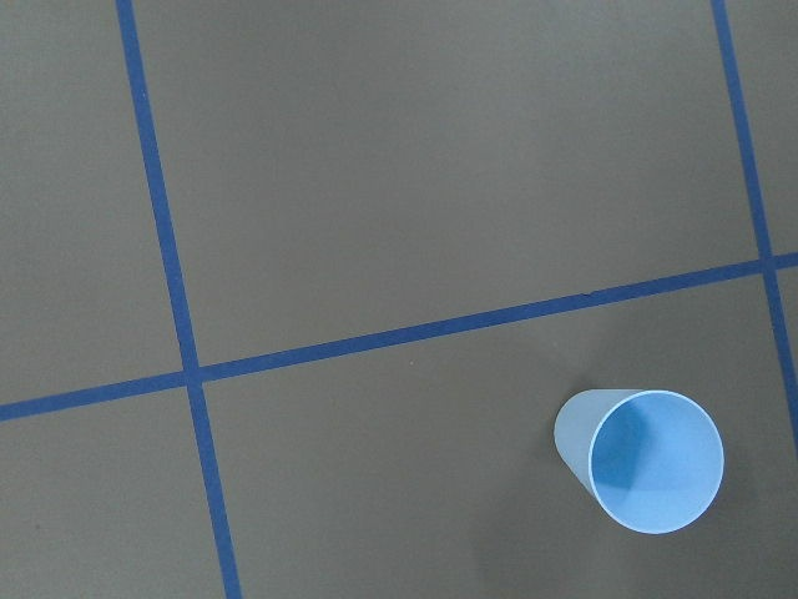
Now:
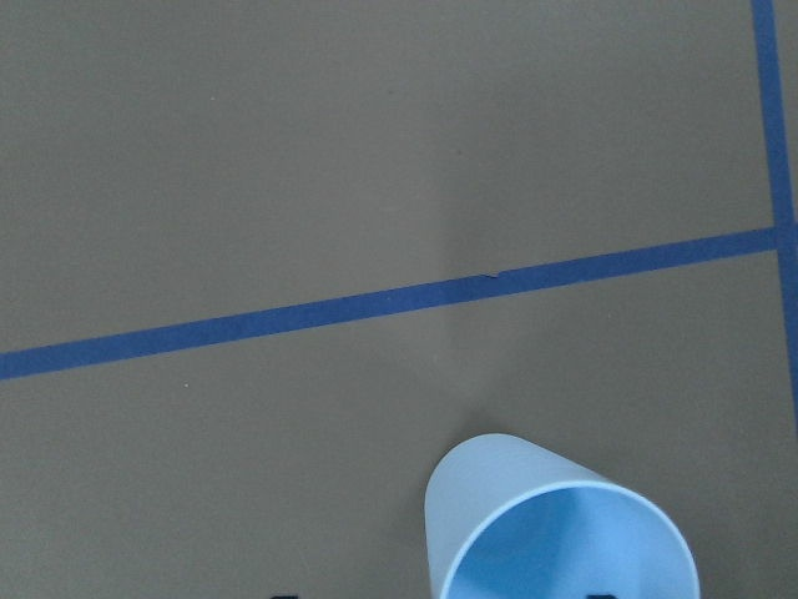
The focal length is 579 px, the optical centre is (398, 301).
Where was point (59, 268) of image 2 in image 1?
[340, 296]
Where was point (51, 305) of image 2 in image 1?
[336, 317]
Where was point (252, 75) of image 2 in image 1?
[446, 183]
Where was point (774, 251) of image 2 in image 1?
[761, 274]
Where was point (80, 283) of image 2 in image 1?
[352, 305]
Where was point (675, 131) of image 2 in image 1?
[693, 204]
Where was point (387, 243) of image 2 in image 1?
[524, 277]
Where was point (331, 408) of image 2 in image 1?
[494, 376]
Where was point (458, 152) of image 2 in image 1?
[564, 222]
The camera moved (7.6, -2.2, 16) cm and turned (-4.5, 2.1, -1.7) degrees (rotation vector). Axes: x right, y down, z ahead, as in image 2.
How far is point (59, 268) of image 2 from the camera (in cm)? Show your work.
In image 1: (340, 296)
Lens distortion: small
Without the rotation = (340, 296) rotated by (4.5, -2.1, 1.7) degrees = (319, 248)
Disparity in x = 319 - 59 = 260 px
Pixels from centre = 319 - 398 = -79 px
Depth = (focal length * move right - pixels from centre * move ahead) / disparity = (579 * 7.6 - (-79) * 16) / 260 = (4400.4 - (-1264)) / 260 = 5664.4 / 260 = 21.8 cm
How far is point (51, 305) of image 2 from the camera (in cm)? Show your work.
In image 1: (336, 317)
Lens distortion: small
Without the rotation = (336, 317) rotated by (4.5, -2.1, 1.7) degrees = (315, 269)
Disparity in x = 315 - 51 = 264 px
Pixels from centre = 315 - 398 = -83 px
Depth = (focal length * move right - pixels from centre * move ahead) / disparity = (579 * 7.6 - (-83) * 16) / 264 = (4400.4 - (-1328)) / 264 = 5728.4 / 264 = 21.7 cm
